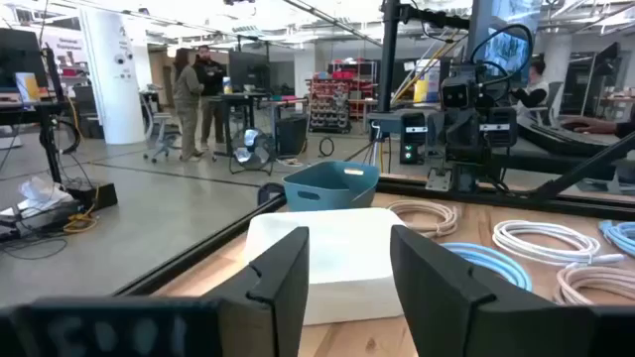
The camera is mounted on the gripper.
TCP correction for the light blue coil at (494, 259) ... 22.3cm right, then 18.9cm down
fingertip-to-white bin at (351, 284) distance ... 24.3cm
end effector to the light blue coil at (494, 259) axial ... 27.3cm
